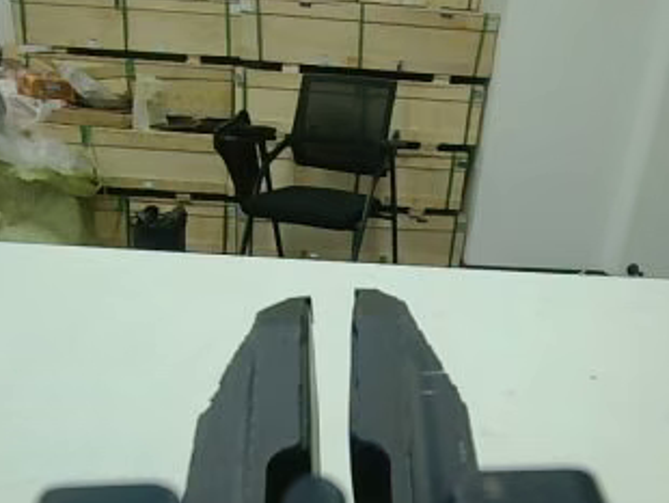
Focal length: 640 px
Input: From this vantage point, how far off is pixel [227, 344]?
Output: 0.40 m.
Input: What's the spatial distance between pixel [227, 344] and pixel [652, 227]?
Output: 2.24 m.
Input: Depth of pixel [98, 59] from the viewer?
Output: 2.38 m.
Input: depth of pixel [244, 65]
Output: 2.34 m.
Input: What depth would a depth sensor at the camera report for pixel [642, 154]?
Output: 2.25 m.
